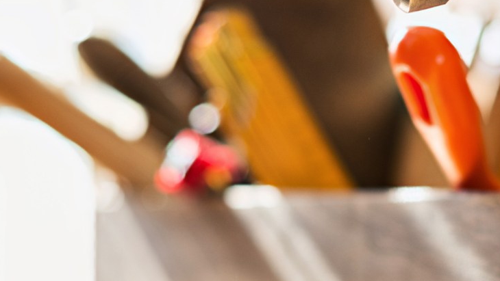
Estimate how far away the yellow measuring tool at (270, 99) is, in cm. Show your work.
Edge pixels: (208, 12), (311, 189)
True size across the line of sight ≈ 12.7 cm
Apparent size = √((311 − 208)² + (189 − 12)²) = 205 px
Focal length ≈ 1090 px
Depth = focal length × true size ÷ apparent size = 1090 × 12.7 ÷ 205 = 67.5 cm
